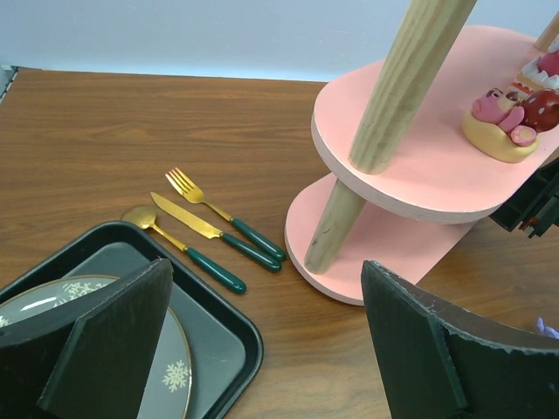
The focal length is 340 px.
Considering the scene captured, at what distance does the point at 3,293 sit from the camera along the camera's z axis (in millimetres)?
320

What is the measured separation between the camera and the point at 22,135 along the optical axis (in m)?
0.472

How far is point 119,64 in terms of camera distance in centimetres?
59.4

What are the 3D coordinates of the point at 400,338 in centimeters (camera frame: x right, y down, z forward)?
(3.5, 3.8, 10.2)

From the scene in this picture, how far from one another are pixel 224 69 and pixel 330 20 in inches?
8.20

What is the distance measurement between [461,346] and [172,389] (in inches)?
11.59

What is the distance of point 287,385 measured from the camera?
330 mm

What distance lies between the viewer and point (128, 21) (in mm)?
543

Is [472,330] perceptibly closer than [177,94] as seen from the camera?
Yes

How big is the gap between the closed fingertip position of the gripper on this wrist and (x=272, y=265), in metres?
0.250

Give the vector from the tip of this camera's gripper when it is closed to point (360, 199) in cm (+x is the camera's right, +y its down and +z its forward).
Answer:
(6.8, -3.5, 12.3)

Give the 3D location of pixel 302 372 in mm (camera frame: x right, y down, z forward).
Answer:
(17, 160, 339)

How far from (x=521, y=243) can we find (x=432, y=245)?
16.5 centimetres

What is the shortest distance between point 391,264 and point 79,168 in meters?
0.421

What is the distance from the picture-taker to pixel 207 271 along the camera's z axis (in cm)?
38.3

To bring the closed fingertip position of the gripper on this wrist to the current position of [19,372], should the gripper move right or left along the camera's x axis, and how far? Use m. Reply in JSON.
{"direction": "left", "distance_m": 0.040}

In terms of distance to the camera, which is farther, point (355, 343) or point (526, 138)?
point (355, 343)

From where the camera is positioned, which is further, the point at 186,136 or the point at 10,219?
the point at 186,136

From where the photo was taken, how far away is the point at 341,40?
61.6 centimetres

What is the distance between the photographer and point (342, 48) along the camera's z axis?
629mm

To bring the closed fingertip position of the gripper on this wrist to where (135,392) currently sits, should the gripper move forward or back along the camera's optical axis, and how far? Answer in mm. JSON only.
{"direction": "back", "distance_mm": 38}

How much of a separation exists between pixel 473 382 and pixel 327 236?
25.3cm

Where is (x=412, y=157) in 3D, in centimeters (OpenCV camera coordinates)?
(9.9, -4.2, 26.3)

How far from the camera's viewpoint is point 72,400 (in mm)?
77

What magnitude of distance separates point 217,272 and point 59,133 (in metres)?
0.325

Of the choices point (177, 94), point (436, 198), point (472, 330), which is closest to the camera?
point (472, 330)

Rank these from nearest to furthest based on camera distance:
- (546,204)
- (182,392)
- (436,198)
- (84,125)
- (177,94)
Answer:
(436,198) < (182,392) < (546,204) < (84,125) < (177,94)
